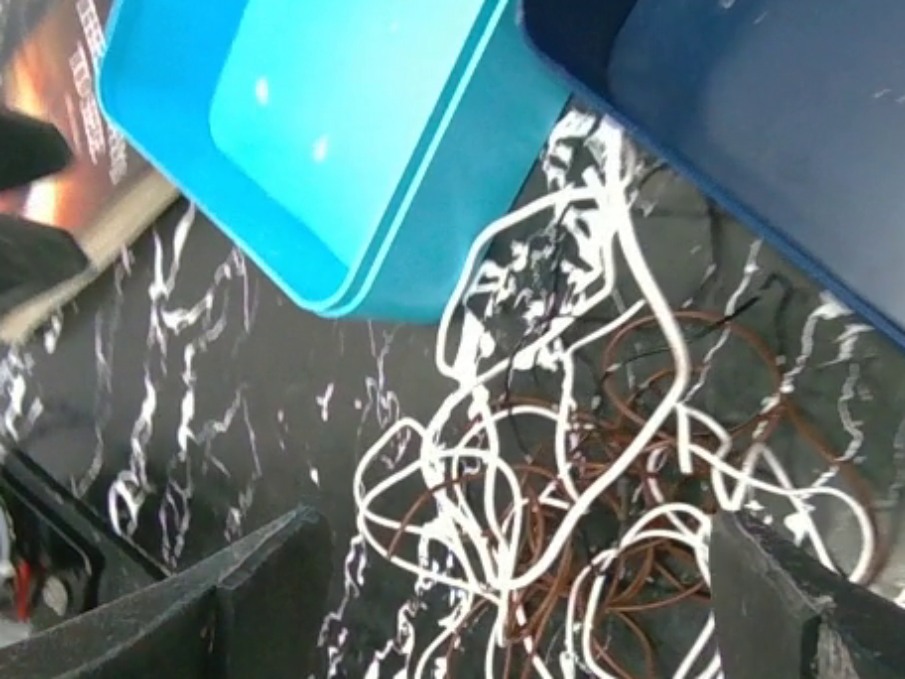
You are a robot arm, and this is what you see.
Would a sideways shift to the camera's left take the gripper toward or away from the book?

toward

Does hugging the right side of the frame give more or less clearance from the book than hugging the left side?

more

